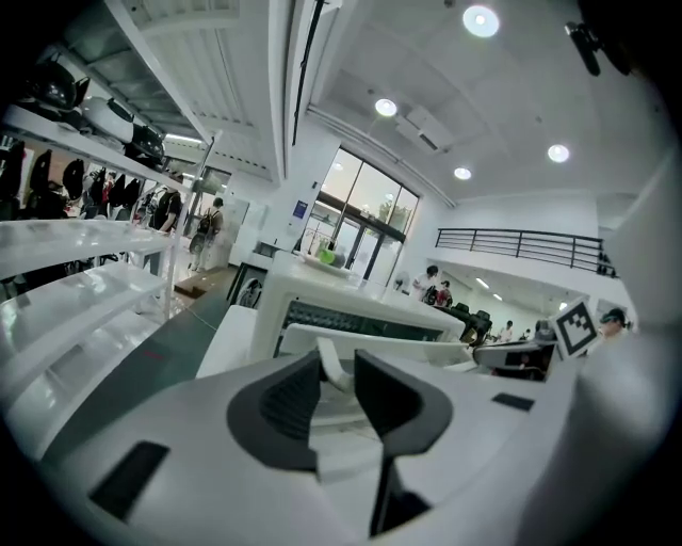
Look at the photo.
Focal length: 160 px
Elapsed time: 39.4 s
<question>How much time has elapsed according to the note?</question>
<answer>The elapsed time is 39.4 s.</answer>
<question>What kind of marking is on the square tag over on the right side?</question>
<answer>It has a blocky black-and-white pattern, like a fiducial marker.</answer>
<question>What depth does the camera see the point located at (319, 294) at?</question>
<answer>From the lens, the point located at (319, 294) is about 0.6 ft away.</answer>
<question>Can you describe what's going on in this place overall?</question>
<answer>This is a wide, fisheye-style view of a bright indoor space with white walls, round ceiling lights and tall windows. White shelves stand on the left, and a gripper with dark jaws fills the foreground. Several people are standing around in the background.</answer>
